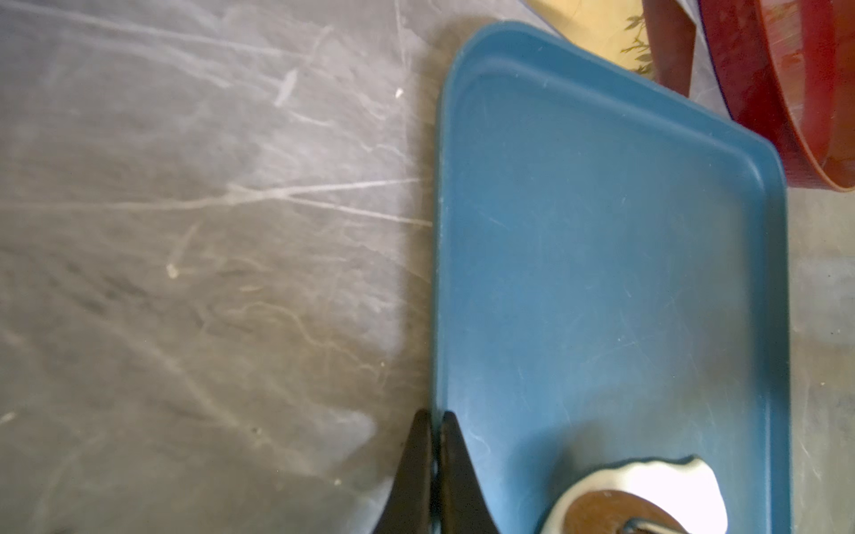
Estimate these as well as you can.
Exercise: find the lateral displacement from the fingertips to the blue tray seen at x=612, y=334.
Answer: 82mm to the right
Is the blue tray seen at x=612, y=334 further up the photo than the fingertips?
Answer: yes
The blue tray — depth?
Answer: 134mm
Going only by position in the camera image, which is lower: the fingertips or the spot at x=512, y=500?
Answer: the spot at x=512, y=500
